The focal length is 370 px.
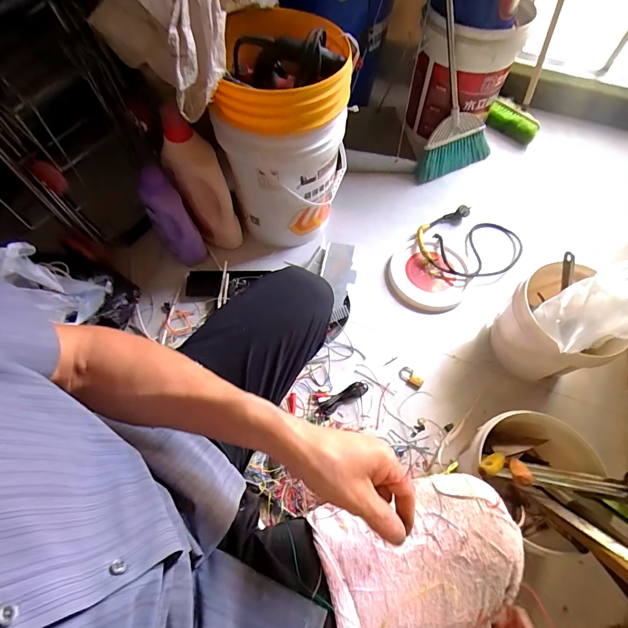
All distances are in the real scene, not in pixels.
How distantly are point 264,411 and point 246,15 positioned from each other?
0.801 metres

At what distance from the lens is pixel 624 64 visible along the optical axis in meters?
1.280

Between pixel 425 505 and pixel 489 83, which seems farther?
pixel 489 83

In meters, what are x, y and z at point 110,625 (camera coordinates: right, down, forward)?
(-0.131, 0.201, 0.246)

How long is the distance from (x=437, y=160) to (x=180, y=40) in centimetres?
86.7

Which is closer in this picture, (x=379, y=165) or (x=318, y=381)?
(x=318, y=381)

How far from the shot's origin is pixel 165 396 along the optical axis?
0.355m

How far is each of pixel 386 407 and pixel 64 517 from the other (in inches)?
27.81

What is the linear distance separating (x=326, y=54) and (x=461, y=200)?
2.311 ft

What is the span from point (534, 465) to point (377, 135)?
3.978 feet

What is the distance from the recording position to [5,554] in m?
0.205

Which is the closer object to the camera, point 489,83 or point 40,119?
point 40,119

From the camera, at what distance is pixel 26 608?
205 millimetres

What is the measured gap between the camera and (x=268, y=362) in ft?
1.722

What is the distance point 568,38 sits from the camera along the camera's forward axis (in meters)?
1.196

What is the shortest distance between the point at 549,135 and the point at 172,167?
1.428m

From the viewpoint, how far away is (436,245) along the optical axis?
107.9cm

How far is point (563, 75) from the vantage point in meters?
1.307

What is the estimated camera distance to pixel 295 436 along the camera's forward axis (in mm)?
337

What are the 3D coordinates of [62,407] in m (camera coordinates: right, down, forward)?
(-0.198, 0.074, 0.299)

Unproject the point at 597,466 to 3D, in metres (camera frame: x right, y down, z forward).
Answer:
(0.534, 0.287, 0.696)

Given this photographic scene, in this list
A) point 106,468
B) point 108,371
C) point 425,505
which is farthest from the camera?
point 425,505

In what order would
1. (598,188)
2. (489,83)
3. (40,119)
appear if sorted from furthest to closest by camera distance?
(598,188), (489,83), (40,119)
